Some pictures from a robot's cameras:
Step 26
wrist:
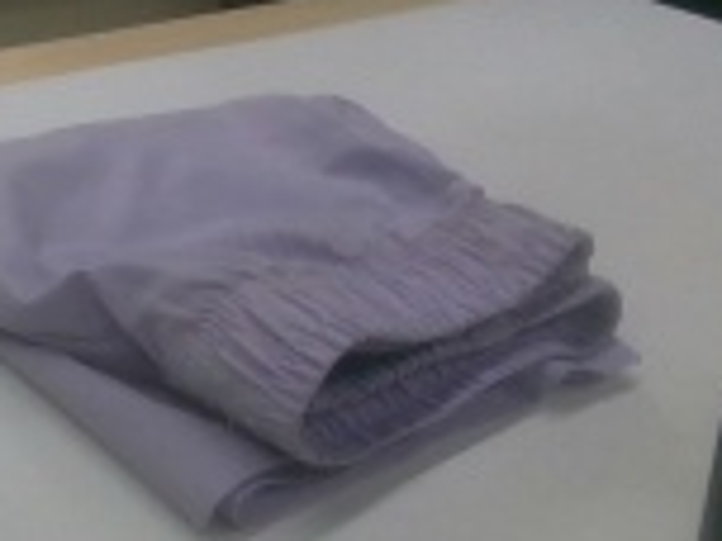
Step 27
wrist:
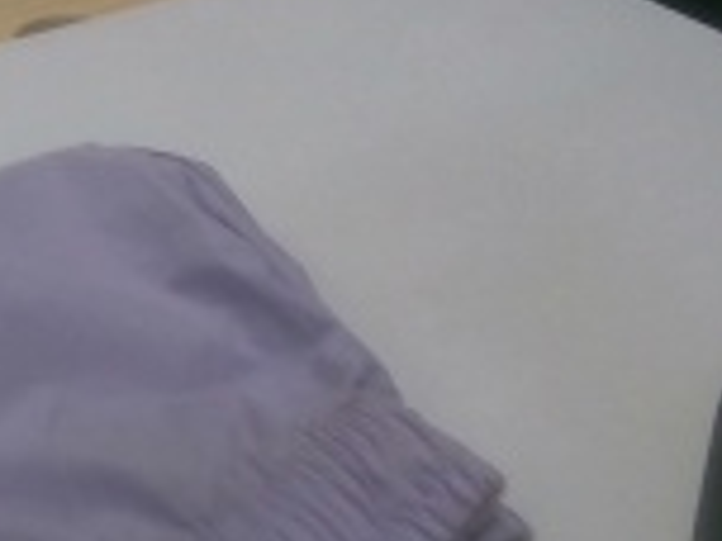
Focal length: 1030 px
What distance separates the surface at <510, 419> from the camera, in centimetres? ~29.2 cm
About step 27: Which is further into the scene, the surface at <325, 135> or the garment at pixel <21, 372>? the surface at <325, 135>
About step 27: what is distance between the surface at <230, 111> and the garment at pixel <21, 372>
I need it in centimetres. ~17.1 cm
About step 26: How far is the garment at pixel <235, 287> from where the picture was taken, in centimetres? ~24.4 cm
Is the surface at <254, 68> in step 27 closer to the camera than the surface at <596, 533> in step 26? no
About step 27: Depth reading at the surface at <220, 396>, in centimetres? ~24.1 cm
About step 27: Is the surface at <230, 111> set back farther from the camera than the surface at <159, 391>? yes
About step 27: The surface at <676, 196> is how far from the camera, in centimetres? ~40.5 cm
